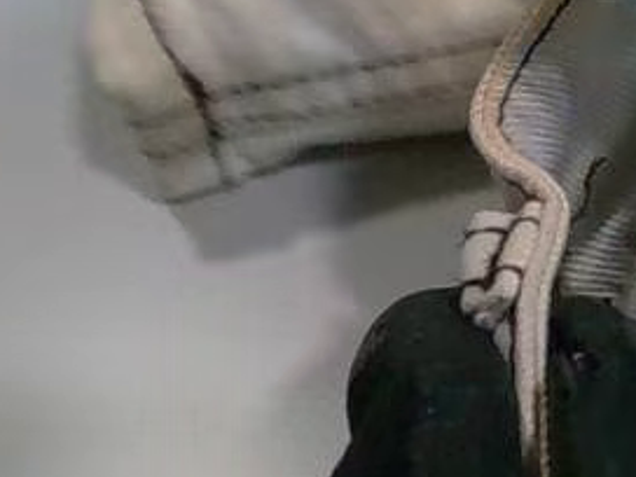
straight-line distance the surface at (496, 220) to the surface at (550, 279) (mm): 9
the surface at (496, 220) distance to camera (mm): 90
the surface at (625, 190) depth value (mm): 100
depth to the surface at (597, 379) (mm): 73
